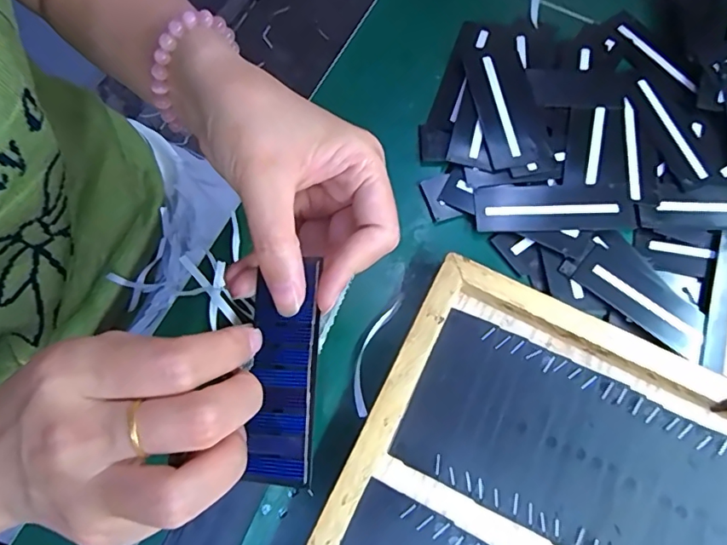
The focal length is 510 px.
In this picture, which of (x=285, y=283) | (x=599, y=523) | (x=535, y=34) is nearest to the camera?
(x=285, y=283)

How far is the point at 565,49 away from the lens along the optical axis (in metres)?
0.37

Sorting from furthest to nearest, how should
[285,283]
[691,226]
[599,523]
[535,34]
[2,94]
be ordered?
[535,34]
[691,226]
[599,523]
[2,94]
[285,283]

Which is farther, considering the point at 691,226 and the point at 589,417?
the point at 691,226

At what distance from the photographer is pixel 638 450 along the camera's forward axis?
289 mm

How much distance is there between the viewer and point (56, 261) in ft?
1.03

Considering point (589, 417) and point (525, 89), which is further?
point (525, 89)

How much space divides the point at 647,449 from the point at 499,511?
0.284 feet

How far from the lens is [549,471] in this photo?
28.3 centimetres

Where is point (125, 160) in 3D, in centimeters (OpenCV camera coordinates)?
(-19.5, -9.2, 40.5)

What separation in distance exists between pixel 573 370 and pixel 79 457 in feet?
0.83

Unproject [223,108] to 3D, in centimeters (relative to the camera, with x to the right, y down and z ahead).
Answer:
(-5.8, -6.8, 20.9)

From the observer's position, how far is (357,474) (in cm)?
26.5

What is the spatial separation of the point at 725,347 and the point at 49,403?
339 millimetres

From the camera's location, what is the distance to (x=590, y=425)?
0.29 metres

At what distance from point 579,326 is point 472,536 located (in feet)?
0.41

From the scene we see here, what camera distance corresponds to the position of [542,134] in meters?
0.35

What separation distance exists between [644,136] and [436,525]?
0.909ft

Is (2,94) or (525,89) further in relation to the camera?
(525,89)

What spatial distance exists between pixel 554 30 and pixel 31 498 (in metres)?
0.41

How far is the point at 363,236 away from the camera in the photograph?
21.1 cm

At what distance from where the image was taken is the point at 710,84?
362 mm

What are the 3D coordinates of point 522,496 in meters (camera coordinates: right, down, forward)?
(0.083, 0.117, 0.278)
